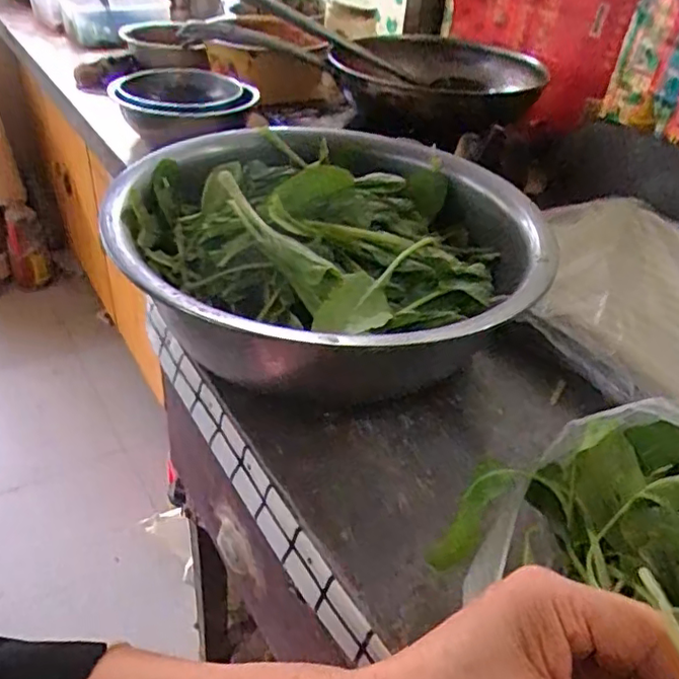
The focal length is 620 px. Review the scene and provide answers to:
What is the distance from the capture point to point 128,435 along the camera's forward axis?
1659 millimetres

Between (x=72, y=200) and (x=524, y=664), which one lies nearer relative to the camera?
(x=524, y=664)

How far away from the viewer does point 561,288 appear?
571 millimetres

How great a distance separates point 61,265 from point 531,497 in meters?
2.241

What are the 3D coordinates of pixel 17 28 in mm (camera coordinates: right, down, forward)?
(-847, -817, 1626)

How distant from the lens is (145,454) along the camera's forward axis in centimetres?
162.7

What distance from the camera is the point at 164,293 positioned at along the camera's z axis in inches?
16.24

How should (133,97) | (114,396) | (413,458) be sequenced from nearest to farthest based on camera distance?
1. (413,458)
2. (133,97)
3. (114,396)

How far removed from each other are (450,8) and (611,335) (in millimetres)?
904

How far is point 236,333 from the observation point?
411 millimetres

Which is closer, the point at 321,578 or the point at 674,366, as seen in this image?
the point at 321,578

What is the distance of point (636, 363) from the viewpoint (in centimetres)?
53.3

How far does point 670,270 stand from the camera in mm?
599

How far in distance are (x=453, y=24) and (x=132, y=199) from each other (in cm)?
88.0

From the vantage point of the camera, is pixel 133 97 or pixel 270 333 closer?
pixel 270 333

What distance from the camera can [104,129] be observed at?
110.8cm

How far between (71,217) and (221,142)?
1.615 meters

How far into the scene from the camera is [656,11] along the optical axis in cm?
86.9

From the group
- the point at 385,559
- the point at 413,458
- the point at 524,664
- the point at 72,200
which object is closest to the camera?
the point at 524,664

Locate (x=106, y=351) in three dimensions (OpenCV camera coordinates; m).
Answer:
(-0.684, 0.034, 1.816)

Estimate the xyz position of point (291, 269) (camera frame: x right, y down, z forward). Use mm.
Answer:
(-37, -54, 473)

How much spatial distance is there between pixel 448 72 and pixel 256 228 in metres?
0.715

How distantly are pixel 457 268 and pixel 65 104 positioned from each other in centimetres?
117.5
